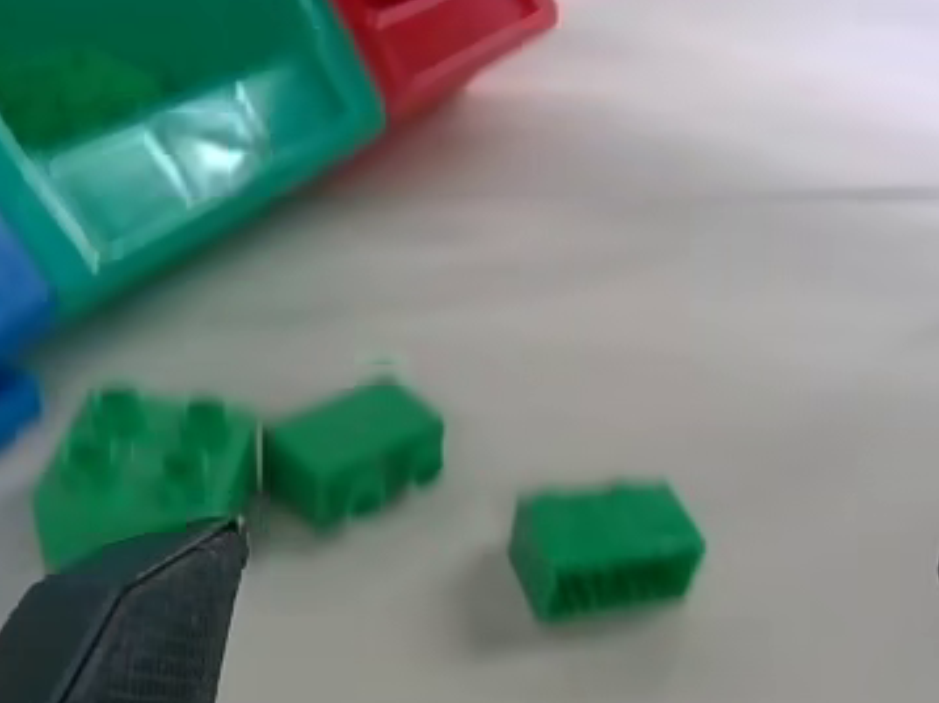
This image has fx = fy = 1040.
Input: Picture-wise, does getting the small green block @ x=601, y=549 to the green bin @ x=140, y=82 require moving it down or up?
Output: Up
Input: Keeping the small green block @ x=601, y=549 where it is, which way must the small green studded brick @ x=344, y=457 be moved to reach it, right or left?
Output: Right
Input: In camera terms, the target is the green bin @ x=140, y=82: what left/right, up/down and forward/back move should the small green studded brick @ x=344, y=457 make to get there? Give it in centimetres.
Output: Left by 6.6 cm; up by 10.0 cm; forward by 7.6 cm
Input: Check this for me: is the small green studded brick @ x=344, y=457 narrower than 5 cm? True or false?
Output: True
Input: From this view, does the small green block @ x=601, y=549 appear narrower than 4 cm? True or false?
Output: True
Input: Does the green bin @ x=140, y=82 have to move farther from or closer to the camera to get to the small green block @ x=601, y=549?
Output: Closer
